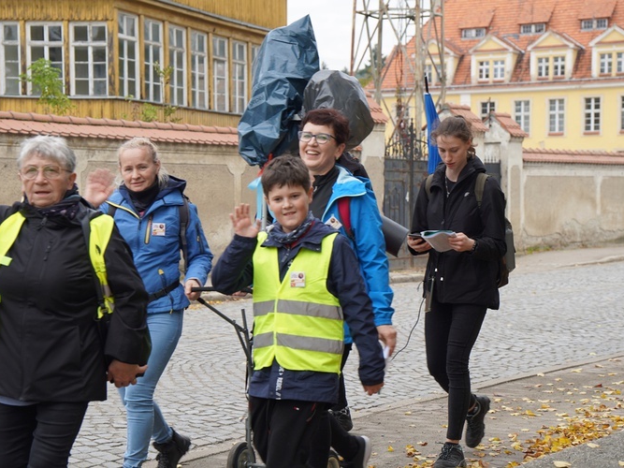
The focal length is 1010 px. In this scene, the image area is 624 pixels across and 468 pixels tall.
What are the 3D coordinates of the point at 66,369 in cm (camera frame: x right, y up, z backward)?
(-93, -51, -384)

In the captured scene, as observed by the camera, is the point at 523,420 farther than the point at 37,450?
Yes

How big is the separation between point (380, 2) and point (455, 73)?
33916 millimetres

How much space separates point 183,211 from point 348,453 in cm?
151

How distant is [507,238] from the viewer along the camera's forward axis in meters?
5.78

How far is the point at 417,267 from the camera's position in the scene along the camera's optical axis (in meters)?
20.6

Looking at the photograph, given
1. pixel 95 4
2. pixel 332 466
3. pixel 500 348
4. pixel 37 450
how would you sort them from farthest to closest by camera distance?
pixel 95 4, pixel 500 348, pixel 332 466, pixel 37 450

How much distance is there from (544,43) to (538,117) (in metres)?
4.28

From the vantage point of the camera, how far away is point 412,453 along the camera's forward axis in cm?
600

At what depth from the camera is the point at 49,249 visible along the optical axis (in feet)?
12.7

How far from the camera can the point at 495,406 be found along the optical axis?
7447 mm

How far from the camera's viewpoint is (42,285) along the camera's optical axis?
3.83m

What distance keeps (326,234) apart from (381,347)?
522 millimetres

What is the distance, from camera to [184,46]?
26.5 m

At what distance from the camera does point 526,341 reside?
35.4 ft

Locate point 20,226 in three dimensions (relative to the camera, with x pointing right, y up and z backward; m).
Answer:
(-1.13, 0.03, -3.92)

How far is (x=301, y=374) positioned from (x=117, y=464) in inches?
81.5

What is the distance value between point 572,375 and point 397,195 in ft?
39.0

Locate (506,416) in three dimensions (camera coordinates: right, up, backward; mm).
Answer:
(1369, -1287, -7127)

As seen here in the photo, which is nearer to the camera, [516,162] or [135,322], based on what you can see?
[135,322]

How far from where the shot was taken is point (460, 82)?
61294 millimetres

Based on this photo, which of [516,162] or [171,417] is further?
[516,162]

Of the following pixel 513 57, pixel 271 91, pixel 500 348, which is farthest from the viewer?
pixel 513 57
